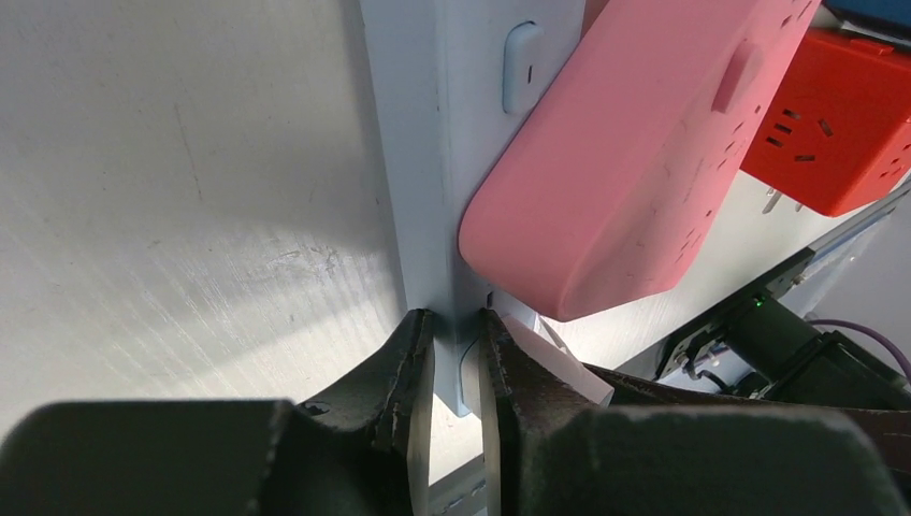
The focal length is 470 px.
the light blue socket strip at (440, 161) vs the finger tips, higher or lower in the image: Higher.
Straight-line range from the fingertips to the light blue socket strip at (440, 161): 6.4 cm.
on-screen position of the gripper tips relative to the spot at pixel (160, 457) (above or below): Above.
